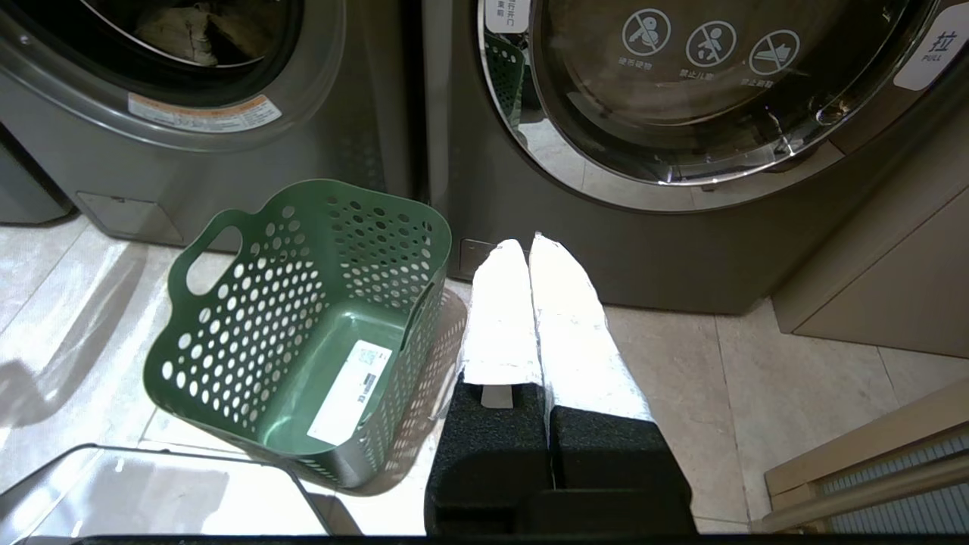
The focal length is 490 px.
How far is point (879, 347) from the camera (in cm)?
97.1
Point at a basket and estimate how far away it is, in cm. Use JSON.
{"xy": [288, 356], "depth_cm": 85.6}
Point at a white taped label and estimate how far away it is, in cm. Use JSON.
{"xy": [341, 411], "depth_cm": 85.9}
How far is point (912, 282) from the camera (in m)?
0.798
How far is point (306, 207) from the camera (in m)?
0.774
